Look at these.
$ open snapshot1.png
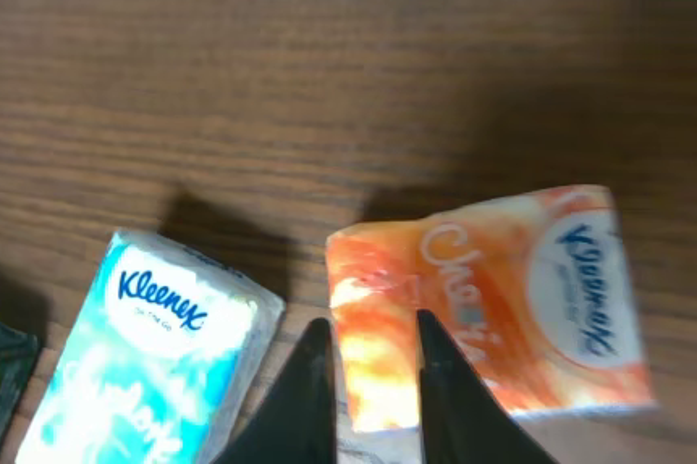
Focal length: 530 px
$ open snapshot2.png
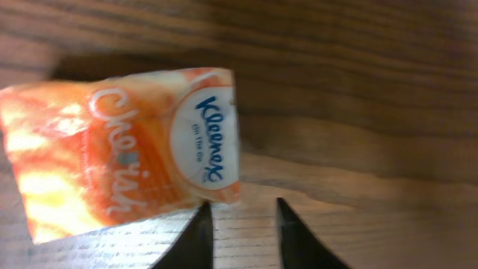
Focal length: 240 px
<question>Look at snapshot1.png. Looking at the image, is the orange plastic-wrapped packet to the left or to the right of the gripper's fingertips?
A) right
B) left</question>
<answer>A</answer>
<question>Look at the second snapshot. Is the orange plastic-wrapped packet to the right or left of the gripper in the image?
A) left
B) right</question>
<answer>A</answer>
